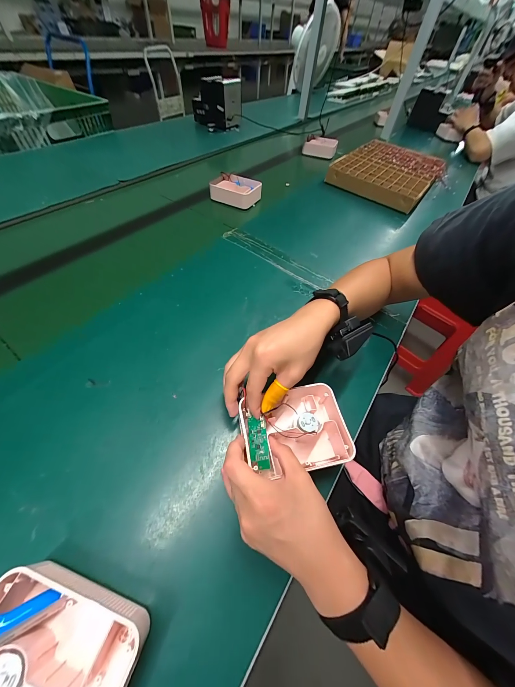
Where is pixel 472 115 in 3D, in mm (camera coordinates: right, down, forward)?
(1007, -1067, 1134)

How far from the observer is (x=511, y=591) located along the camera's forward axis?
0.582ft

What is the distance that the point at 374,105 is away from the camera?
1845 mm

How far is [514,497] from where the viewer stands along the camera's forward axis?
0.188m

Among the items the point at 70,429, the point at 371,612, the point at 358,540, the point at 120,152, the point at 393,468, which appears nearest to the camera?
the point at 371,612

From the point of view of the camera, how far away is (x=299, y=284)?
0.499 metres

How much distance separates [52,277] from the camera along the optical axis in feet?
1.548

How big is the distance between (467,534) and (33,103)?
200.5 centimetres

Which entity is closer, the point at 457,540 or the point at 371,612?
the point at 371,612

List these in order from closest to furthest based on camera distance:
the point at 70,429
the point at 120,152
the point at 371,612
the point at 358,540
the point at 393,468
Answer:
the point at 371,612 → the point at 358,540 → the point at 70,429 → the point at 393,468 → the point at 120,152

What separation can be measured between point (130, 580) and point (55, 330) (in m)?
0.373

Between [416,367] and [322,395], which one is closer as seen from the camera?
[322,395]

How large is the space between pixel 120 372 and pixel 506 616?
1.474ft

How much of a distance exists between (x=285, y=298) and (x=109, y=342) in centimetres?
31.7

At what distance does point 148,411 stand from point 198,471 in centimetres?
10.3

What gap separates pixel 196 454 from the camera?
305 millimetres

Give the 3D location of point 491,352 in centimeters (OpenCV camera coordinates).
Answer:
(23.0, 0.9, 23.9)

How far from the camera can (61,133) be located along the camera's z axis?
1036 millimetres

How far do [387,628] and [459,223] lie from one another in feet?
1.348

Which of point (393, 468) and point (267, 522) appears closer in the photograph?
point (267, 522)

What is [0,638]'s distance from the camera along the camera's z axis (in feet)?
0.585

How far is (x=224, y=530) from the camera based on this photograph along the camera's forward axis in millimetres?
268

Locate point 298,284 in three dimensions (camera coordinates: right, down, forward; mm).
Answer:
(84, -121, 500)
